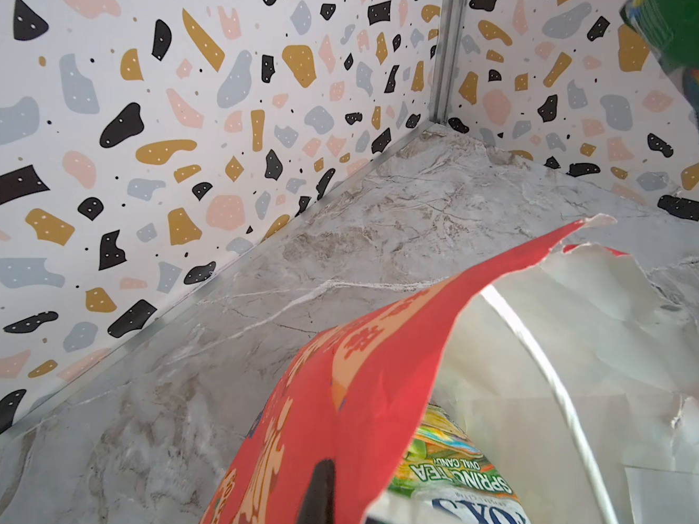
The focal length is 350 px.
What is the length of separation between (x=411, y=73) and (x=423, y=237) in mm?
316

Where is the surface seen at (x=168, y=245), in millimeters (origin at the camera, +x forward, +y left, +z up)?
(440, 229, 18)

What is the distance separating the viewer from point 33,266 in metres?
0.339

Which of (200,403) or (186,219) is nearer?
(200,403)

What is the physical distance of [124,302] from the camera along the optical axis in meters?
0.428

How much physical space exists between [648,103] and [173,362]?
2.426 feet

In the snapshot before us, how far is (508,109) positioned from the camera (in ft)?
2.220

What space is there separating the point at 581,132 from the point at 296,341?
0.577 meters

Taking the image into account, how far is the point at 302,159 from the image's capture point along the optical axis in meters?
0.547

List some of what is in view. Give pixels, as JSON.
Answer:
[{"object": "snacks", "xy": [456, 476]}]

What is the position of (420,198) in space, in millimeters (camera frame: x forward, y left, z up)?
(572, -112, 92)

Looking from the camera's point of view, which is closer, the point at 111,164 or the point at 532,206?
the point at 111,164

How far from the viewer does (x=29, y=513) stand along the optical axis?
0.310 metres

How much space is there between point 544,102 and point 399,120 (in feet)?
0.822

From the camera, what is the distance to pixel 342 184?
0.628 m

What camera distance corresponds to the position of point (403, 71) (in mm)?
635

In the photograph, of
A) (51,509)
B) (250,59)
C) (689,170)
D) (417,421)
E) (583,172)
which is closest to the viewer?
(417,421)

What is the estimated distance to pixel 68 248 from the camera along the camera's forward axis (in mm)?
356
